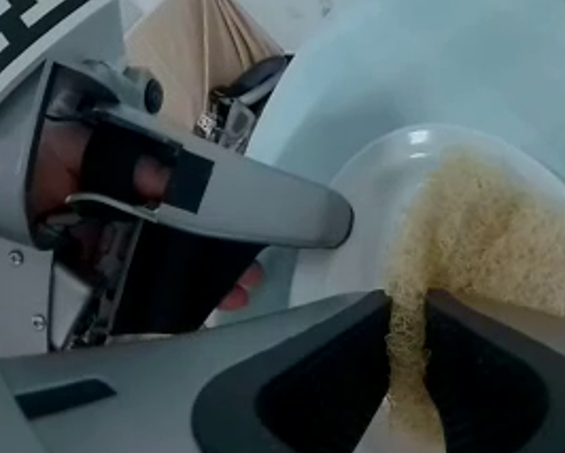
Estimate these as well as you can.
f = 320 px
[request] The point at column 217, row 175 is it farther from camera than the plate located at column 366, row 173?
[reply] No
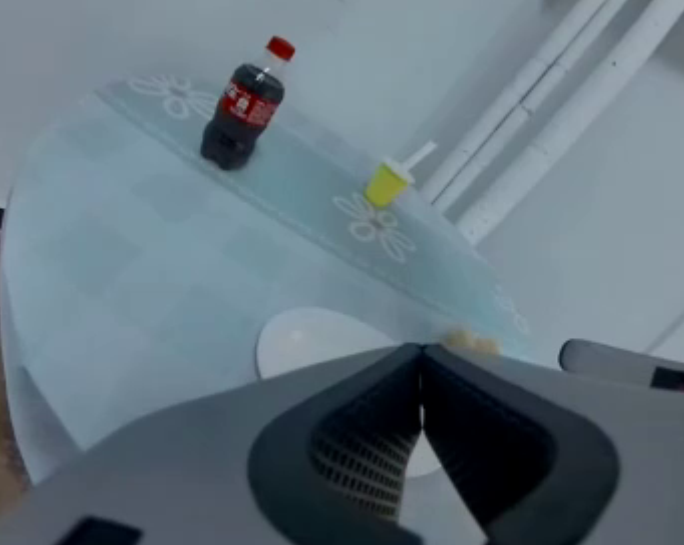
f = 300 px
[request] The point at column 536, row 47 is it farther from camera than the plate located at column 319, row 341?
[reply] Yes
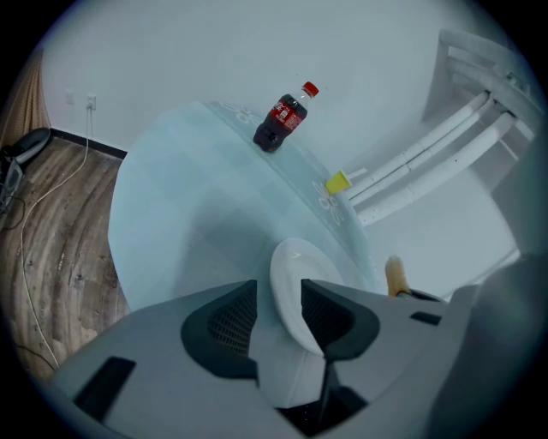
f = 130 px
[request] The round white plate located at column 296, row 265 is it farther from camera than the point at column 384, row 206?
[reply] No
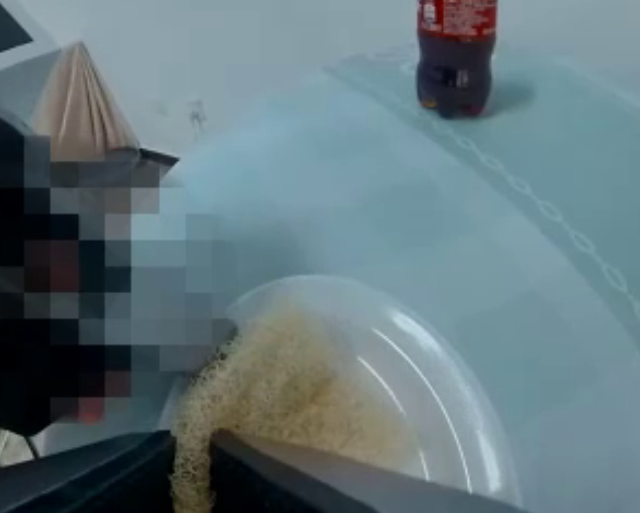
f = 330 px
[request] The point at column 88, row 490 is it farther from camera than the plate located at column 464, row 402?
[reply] No
